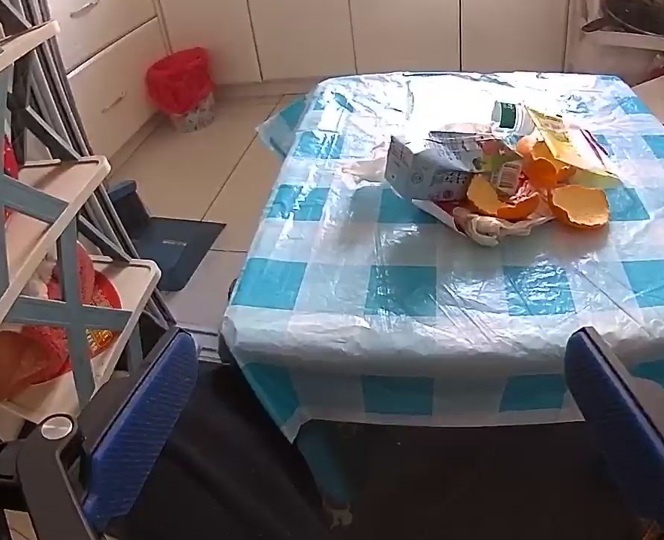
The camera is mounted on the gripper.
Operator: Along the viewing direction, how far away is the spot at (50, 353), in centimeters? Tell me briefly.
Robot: In this image, the depth of the spot at (50, 353) is roughly 44.3 centimeters.
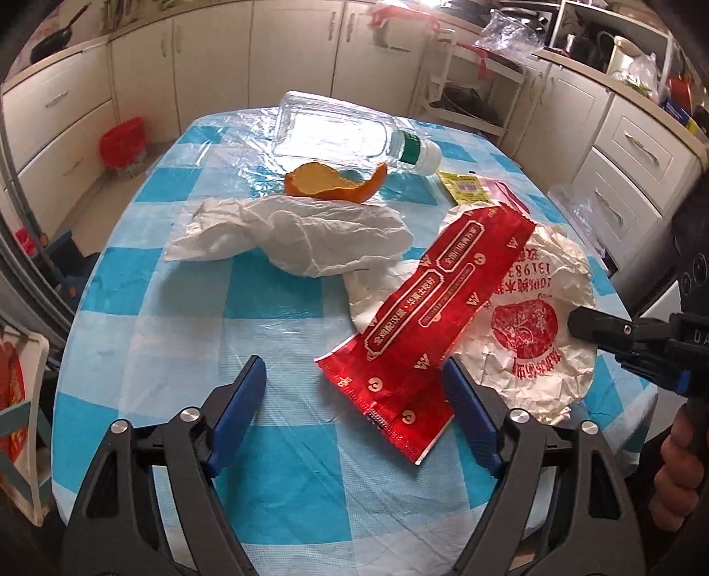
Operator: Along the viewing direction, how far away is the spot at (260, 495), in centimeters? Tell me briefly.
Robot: In this image, the depth of the spot at (260, 495) is roughly 8.4 centimeters.
